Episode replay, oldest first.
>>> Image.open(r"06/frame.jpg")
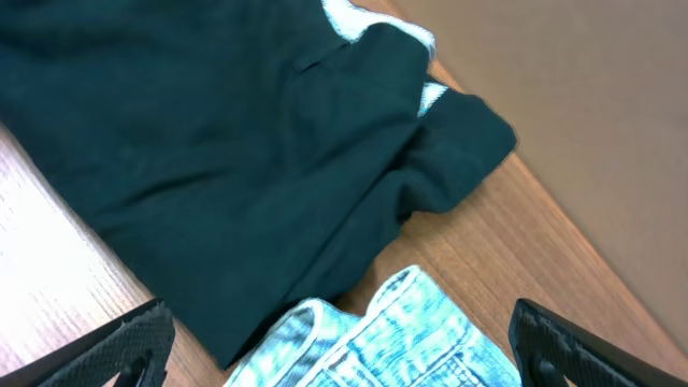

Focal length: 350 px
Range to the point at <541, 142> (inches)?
13.0
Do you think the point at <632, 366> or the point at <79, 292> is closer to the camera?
point at <632, 366>
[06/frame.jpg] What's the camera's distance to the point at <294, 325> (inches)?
6.1
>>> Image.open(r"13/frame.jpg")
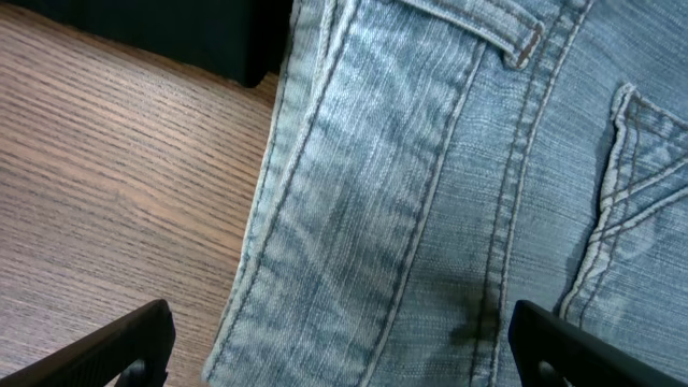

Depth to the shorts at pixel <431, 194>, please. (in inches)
5.4
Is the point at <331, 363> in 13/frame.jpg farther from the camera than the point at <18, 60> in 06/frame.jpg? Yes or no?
no
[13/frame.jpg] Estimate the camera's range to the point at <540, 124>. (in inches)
5.7
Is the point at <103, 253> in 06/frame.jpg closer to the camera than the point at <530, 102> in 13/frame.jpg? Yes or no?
no
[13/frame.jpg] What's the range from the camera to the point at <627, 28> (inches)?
5.9
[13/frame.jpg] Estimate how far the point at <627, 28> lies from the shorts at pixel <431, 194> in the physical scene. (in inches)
4.5
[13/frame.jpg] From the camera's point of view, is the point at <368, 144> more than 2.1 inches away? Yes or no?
yes
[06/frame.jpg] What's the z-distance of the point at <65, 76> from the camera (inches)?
6.5
